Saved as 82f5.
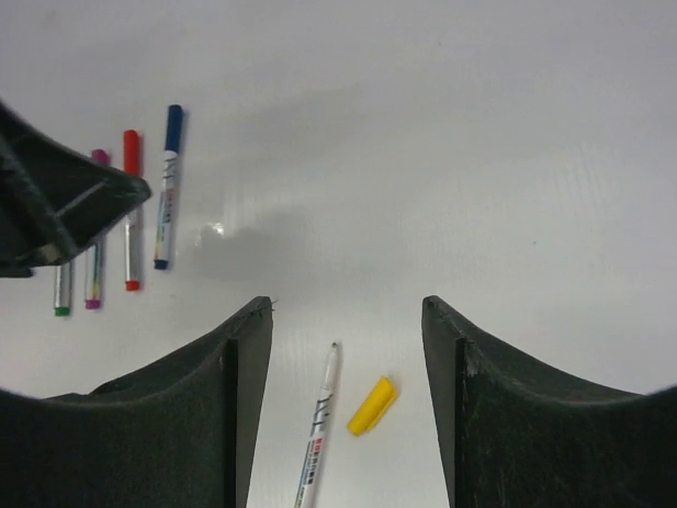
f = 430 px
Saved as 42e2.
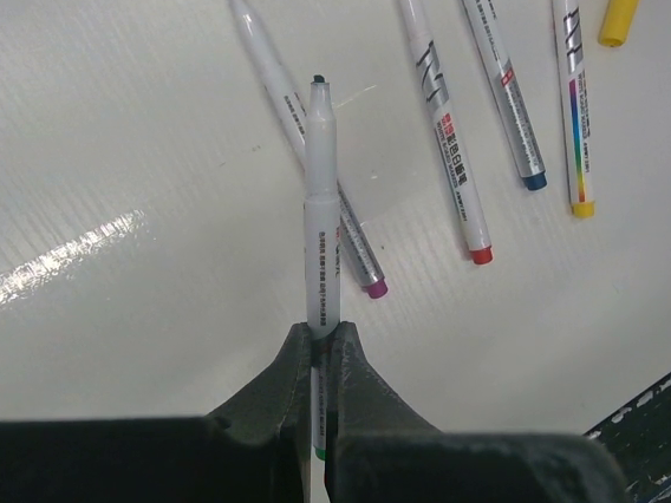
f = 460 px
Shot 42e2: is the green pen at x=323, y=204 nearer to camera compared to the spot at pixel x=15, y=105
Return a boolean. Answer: true
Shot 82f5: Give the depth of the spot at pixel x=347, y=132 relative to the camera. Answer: 327 mm
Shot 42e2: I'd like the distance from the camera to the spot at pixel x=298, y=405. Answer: 83 mm
